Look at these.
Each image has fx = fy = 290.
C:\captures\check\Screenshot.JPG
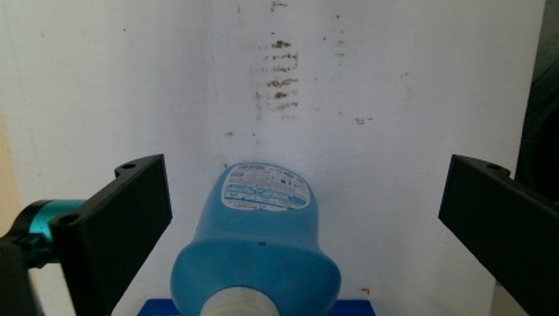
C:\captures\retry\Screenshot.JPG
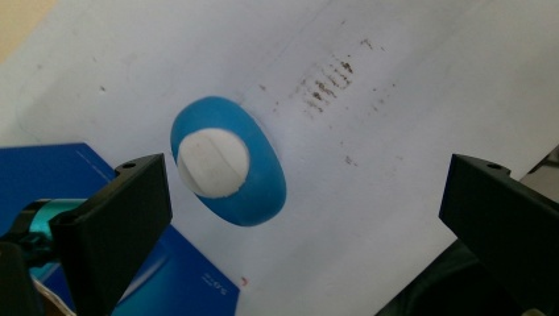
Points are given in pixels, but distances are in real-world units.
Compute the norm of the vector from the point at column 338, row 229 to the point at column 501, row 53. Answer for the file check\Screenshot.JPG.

230 mm

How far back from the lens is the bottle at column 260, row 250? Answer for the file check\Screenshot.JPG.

125 mm

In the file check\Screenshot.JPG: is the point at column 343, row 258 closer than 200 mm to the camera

No

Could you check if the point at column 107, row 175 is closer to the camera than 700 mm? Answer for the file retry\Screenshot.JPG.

Yes

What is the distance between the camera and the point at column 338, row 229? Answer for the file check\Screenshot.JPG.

300 mm

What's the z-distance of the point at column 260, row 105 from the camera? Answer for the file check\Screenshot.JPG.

272 mm

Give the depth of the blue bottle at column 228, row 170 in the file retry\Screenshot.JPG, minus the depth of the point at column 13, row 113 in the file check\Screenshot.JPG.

-141 mm

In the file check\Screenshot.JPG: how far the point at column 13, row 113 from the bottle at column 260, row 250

293 mm

